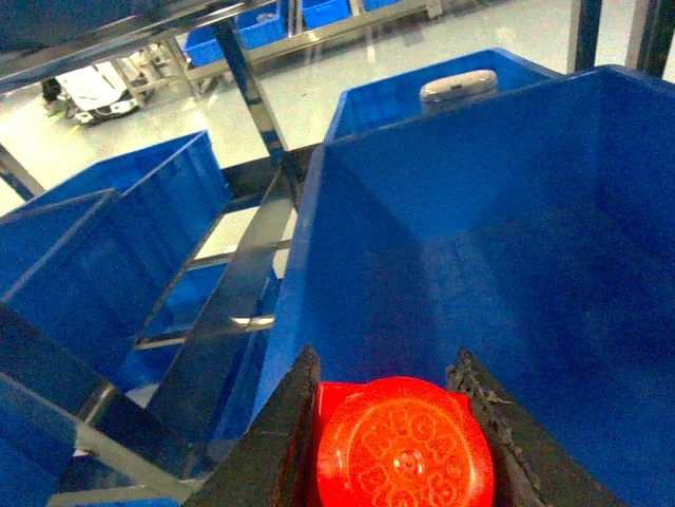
the red block at [401, 445] z-depth	6.9 cm
distance from the red block at [401, 445] to the spot at [102, 361]	56.6 cm
direct distance the spot at [346, 434]–the spot at [462, 330]	40.2 cm
measured depth of the spot at [346, 434]	7.2 cm
camera depth of the spot at [441, 337]	45.2 cm
the spot at [272, 127] range from camera	92.3 cm
the spot at [315, 479] ↔ the spot at [117, 214] distance	63.3 cm
depth reading for the spot at [462, 330]	45.2 cm
